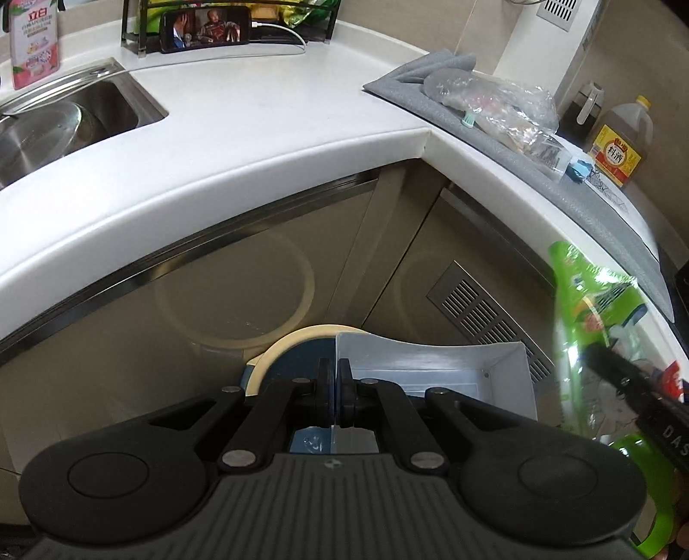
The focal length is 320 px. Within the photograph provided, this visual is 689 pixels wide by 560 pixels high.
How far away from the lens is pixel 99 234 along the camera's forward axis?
0.467 feet

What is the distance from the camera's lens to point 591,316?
0.534ft

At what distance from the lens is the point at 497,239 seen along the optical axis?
343mm

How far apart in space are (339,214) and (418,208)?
0.126m

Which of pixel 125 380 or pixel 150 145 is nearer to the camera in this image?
pixel 150 145

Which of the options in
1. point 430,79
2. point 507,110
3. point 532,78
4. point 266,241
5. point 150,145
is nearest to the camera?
point 150,145

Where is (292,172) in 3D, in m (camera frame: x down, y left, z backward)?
(-0.088, 0.031, -0.226)

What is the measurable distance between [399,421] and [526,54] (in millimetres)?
803

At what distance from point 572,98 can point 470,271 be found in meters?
0.588

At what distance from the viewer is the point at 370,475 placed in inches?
2.19

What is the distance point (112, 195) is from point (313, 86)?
28.0 centimetres

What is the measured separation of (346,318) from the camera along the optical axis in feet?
2.134

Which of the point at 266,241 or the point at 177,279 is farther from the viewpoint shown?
the point at 266,241

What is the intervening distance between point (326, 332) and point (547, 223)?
14.19 inches

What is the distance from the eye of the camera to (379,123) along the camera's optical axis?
0.292m

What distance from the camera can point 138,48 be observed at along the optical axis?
1.136ft

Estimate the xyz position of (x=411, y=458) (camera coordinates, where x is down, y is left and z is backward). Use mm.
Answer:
(35, -16, -60)

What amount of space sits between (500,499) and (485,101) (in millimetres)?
440

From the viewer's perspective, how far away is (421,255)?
44.4 centimetres

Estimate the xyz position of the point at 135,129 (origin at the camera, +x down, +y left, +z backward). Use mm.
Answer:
(-133, 163, -204)

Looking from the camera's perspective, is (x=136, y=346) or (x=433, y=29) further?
(x=433, y=29)

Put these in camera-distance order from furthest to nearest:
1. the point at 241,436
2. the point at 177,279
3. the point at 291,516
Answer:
the point at 177,279 → the point at 241,436 → the point at 291,516

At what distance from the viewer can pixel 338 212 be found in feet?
1.105
